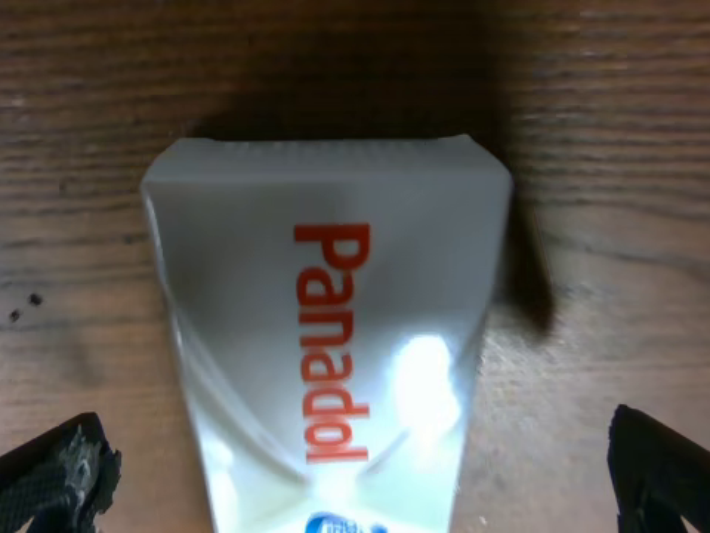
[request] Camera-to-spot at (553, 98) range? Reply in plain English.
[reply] From where the picture was taken, the spot at (553, 98) is about 3.4 inches away.
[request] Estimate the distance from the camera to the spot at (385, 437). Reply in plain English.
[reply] The spot at (385, 437) lies at roughly 3.5 inches from the camera.
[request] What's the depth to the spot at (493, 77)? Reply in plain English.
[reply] Seen from the camera, the spot at (493, 77) lies at a depth of 3.3 inches.
